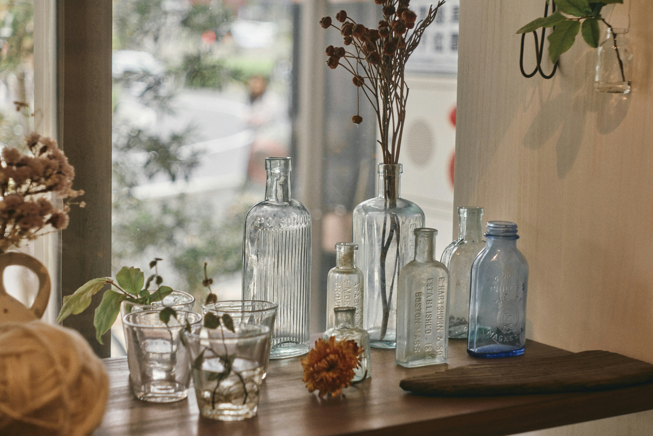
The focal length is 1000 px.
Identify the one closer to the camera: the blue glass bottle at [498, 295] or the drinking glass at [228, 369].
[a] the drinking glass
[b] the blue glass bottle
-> a
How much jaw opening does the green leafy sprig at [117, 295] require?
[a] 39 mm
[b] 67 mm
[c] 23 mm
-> b
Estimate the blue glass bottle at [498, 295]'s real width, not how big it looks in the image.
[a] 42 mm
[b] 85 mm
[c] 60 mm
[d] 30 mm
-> c
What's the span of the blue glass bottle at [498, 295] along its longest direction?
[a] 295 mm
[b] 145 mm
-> b
